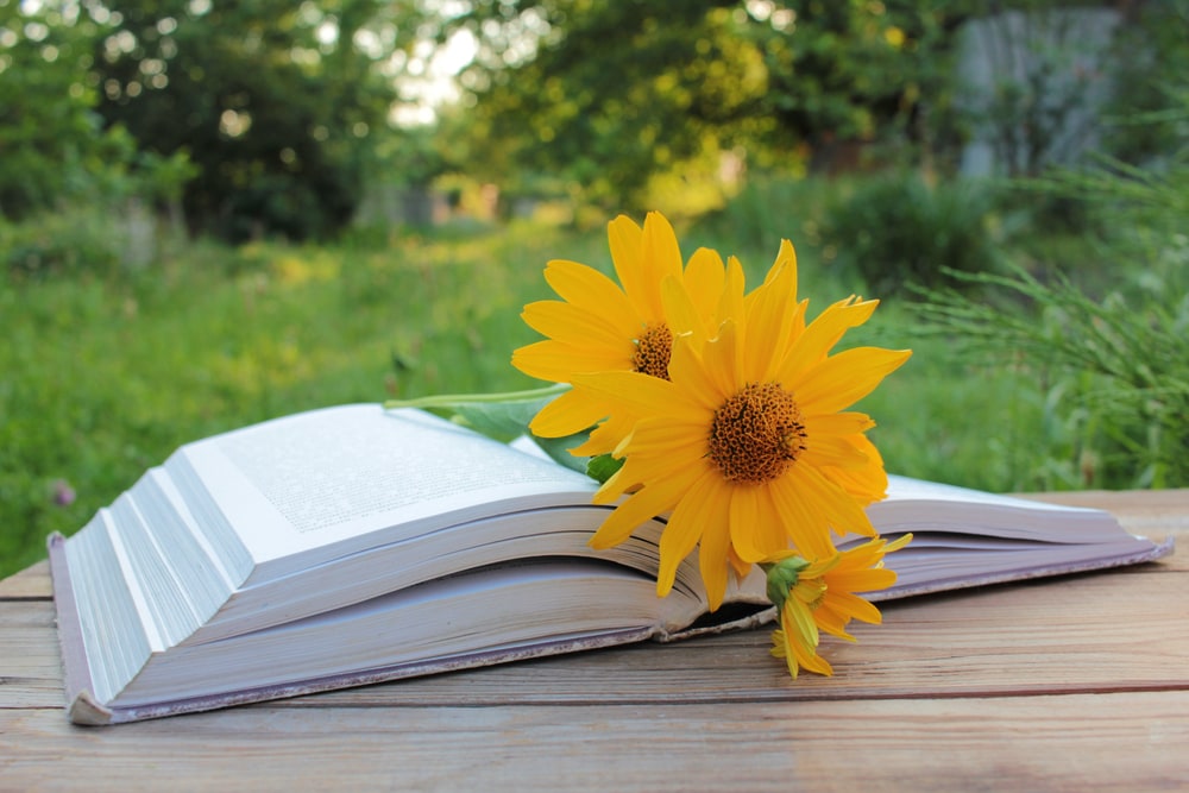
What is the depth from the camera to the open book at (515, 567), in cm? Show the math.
Edge pixels: (70, 708), (1170, 545)
Actual size parallel to the image plane ≈ 27.0 cm
Apparent size = √((1170 - 70)² + (708 - 545)²) = 1112 px
Focal length ≈ 1550 px
Distance from the camera = focal length · actual size / apparent size = 1550 · 27.0 / 1112 = 37.6 cm
